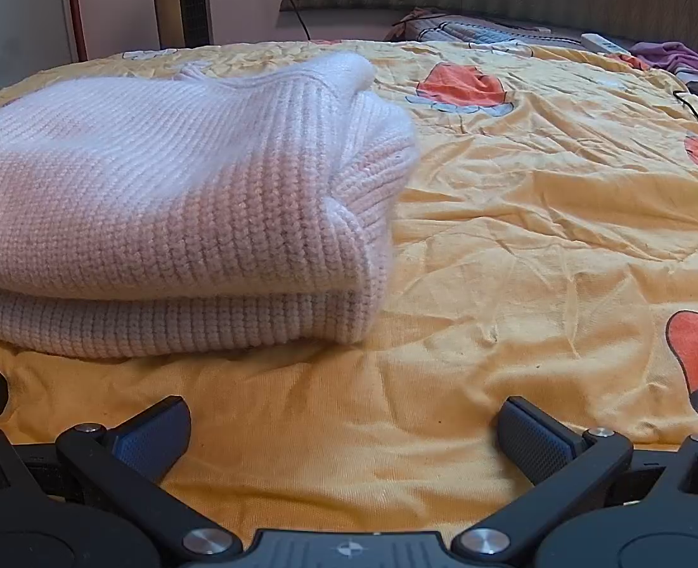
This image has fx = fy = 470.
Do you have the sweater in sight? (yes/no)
Yes
